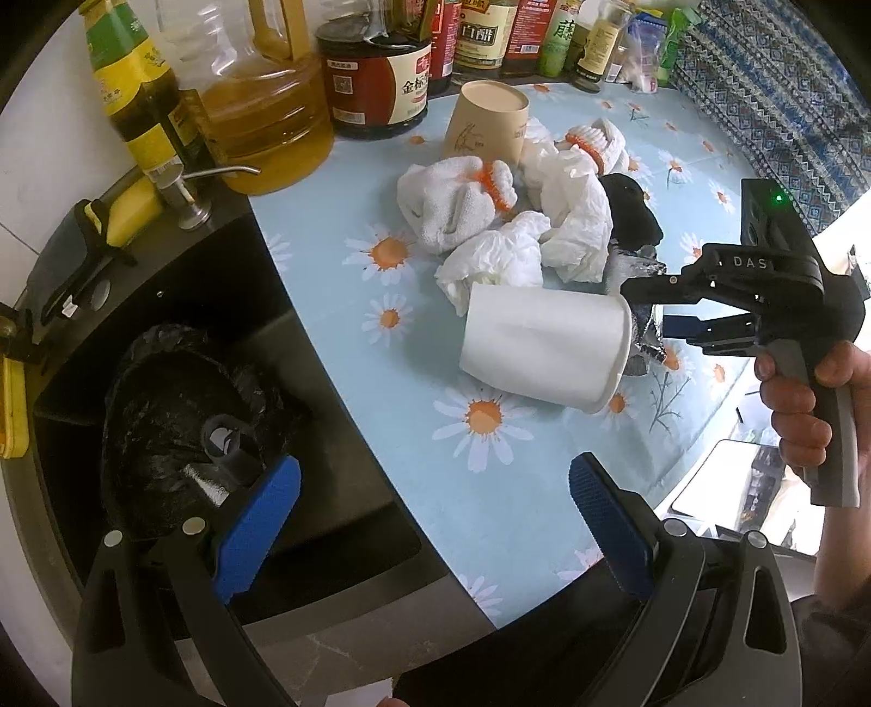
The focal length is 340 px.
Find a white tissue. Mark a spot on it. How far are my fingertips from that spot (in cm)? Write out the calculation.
Where the fingertips would meet: pixel (436, 451), depth ≈ 13.1 cm
White tissue: pixel (503, 256), depth ≈ 19.5 cm
Forward = object depth - fingertip depth = 19.5 - 13.1 = 6.4 cm
Right of the fingertips ≈ 4.1 cm
Down from the fingertips ≈ -10.0 cm
Straight-line distance = √(forward² + right² + down²) = √(6.4² + 4.1² + (-10.0)²) = 12.6 cm
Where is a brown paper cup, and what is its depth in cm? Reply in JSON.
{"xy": [488, 121], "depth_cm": 18.5}
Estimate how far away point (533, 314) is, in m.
0.172
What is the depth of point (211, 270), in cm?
26.2
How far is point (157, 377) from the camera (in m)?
0.281
